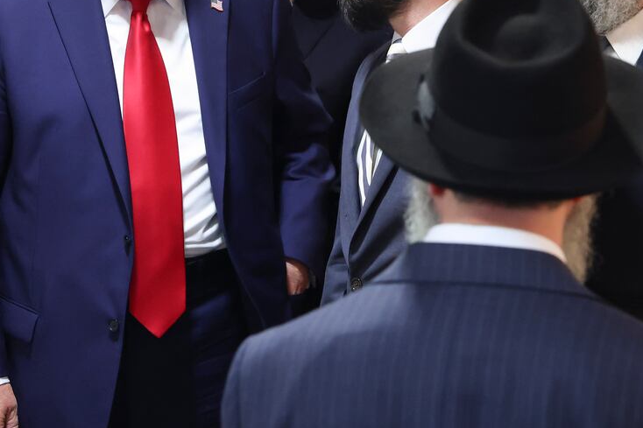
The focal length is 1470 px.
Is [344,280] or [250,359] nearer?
[250,359]

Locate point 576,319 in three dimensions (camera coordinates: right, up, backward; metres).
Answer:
(0.25, -0.10, -1.45)

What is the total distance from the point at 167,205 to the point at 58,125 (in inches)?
10.0

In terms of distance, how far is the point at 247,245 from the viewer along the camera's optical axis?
291 centimetres

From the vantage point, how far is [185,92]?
2890 mm

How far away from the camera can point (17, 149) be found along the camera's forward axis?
2.82 metres

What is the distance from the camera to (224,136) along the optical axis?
2872mm

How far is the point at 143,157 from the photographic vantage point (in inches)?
111

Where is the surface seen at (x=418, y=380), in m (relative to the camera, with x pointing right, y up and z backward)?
(0.10, -0.17, -1.46)

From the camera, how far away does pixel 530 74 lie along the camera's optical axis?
145 cm

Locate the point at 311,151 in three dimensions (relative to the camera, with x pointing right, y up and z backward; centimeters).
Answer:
(-2, 13, -311)

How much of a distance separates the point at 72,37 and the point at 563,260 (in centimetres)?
154

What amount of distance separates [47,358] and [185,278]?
0.30m

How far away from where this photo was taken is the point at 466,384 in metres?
1.44

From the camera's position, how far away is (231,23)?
297 cm

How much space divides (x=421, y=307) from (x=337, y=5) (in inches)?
91.2

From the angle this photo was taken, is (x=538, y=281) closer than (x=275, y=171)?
Yes

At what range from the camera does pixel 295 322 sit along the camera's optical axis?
5.13ft

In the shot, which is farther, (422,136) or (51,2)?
(51,2)

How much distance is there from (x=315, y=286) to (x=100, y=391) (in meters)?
0.68

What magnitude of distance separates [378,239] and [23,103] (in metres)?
0.72
